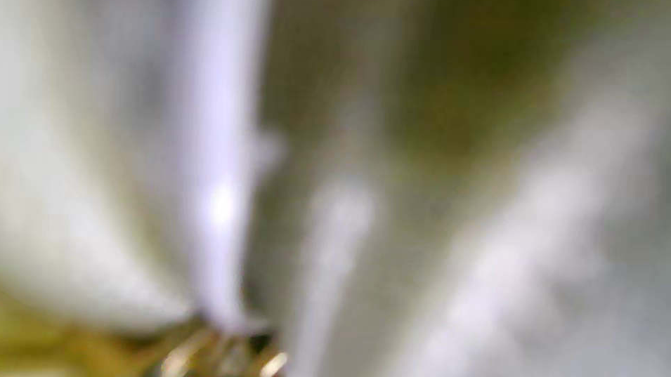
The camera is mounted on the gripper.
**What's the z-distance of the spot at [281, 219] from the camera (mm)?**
About 66 millimetres.

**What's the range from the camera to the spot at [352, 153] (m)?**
About 0.062 metres.

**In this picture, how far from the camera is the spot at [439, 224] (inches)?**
About 2.5 inches.

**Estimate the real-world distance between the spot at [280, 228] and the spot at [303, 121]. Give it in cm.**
About 1.9 centimetres.

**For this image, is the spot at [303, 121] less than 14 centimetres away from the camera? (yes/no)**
Yes.

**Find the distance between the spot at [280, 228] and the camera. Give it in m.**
About 0.066 metres.

